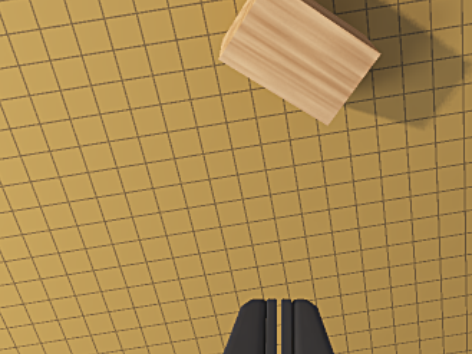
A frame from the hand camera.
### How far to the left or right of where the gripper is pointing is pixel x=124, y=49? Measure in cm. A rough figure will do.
7 left

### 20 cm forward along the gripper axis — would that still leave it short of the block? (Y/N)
N.

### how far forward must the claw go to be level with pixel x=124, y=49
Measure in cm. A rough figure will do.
14

